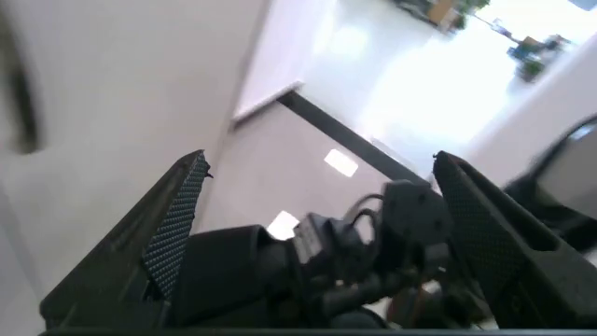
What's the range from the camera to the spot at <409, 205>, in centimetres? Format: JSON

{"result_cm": 25.9}

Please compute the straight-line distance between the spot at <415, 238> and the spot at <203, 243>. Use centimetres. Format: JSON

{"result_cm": 19.7}

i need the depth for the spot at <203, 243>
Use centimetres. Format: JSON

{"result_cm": 30.0}

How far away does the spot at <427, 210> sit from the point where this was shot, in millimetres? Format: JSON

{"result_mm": 257}

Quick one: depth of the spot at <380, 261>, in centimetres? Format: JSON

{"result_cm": 27.2}

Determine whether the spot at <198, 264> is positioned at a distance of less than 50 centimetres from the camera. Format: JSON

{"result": true}

